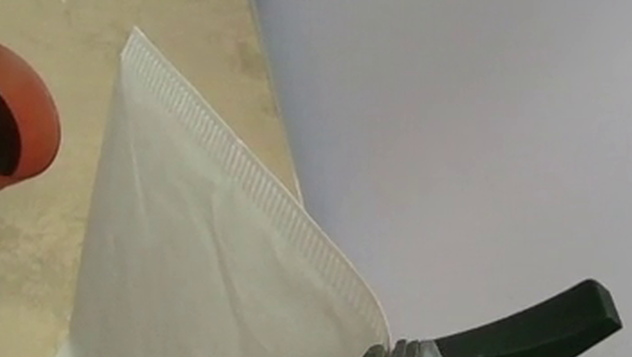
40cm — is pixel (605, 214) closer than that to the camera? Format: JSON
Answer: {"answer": false}
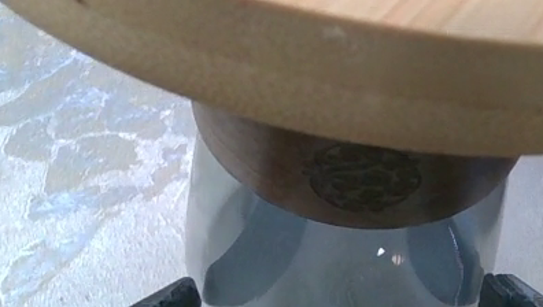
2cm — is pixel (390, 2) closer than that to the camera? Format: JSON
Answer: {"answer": false}
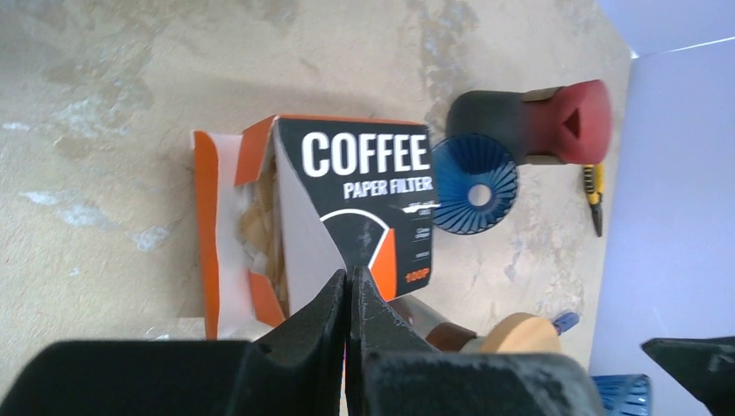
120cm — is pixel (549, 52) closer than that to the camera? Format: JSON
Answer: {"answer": true}
